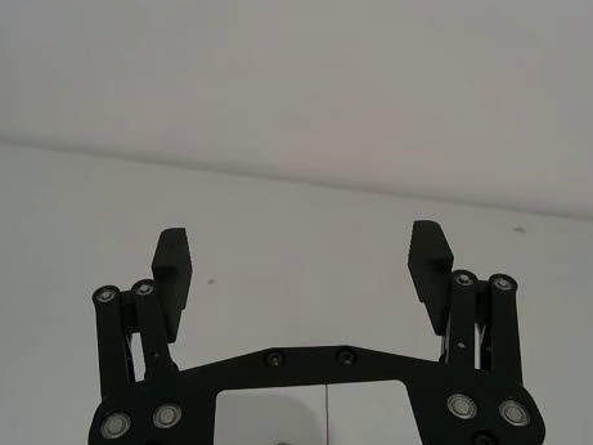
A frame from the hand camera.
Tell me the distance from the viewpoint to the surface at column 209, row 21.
roughly 44.8cm

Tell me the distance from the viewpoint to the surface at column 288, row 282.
roughly 43.4cm

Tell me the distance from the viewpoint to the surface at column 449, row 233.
roughly 47.6cm

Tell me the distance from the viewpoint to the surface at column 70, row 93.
roughly 52.8cm

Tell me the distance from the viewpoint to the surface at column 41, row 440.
roughly 32.5cm

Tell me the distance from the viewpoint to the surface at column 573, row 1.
roughly 38.4cm

